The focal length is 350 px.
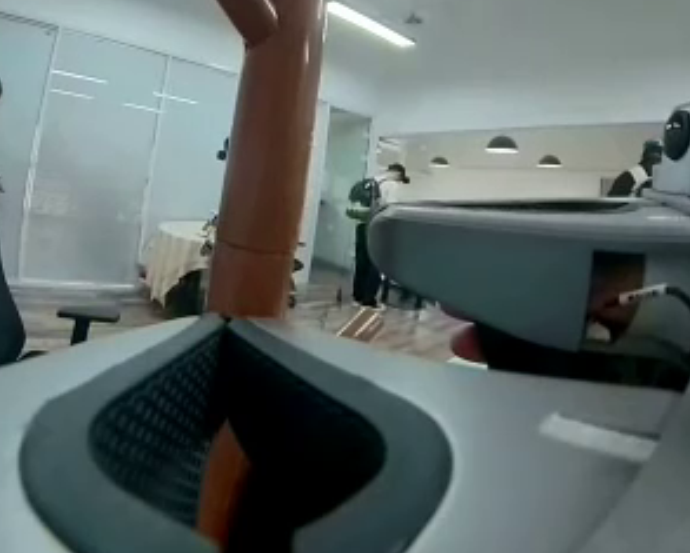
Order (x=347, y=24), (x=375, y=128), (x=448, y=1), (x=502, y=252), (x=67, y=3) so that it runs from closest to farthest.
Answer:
1. (x=502, y=252)
2. (x=67, y=3)
3. (x=448, y=1)
4. (x=347, y=24)
5. (x=375, y=128)

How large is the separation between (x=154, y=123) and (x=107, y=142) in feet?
1.59

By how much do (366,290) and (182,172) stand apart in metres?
2.23

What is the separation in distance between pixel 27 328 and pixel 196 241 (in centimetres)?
138.6

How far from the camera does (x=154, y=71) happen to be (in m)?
2.51

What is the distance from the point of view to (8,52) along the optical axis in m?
1.55

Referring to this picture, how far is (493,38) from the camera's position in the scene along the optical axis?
3.79 meters

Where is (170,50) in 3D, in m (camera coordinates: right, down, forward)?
(-1.551, -2.051, 2.539)

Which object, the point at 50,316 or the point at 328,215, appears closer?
the point at 50,316

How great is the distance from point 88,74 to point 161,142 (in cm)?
93.8

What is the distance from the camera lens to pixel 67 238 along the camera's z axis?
251.8cm

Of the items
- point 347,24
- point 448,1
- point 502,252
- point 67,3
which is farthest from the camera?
point 347,24

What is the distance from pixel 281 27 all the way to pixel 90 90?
3256 millimetres

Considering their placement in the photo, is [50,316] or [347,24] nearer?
[50,316]

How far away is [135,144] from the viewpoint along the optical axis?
263.9cm

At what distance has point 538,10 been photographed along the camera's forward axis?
131.32 inches

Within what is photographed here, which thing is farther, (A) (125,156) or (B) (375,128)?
(B) (375,128)

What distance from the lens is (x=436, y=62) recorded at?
4.24 m

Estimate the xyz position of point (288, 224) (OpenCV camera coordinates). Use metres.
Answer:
(-0.020, -0.018, 0.127)

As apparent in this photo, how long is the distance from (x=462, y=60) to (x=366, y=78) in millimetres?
1342

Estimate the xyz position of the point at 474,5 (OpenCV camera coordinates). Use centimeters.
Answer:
(175.7, -295.1, 346.6)

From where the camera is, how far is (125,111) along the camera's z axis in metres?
2.46

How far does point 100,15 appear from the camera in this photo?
1952mm
